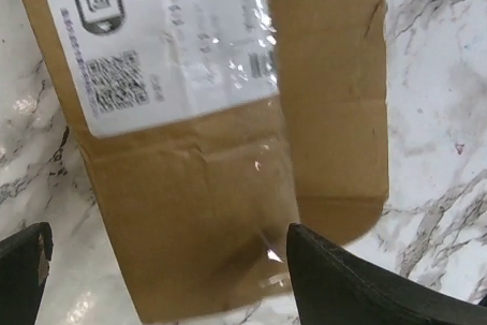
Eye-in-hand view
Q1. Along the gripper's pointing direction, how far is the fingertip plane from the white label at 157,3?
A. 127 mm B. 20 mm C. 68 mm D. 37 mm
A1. D

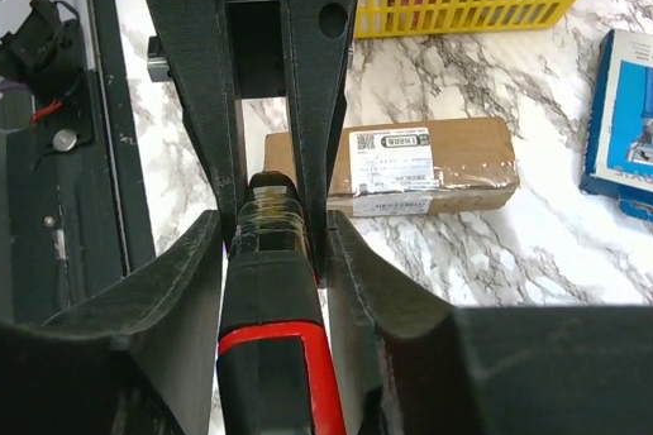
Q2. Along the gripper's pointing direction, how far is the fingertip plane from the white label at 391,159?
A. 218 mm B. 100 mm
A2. A

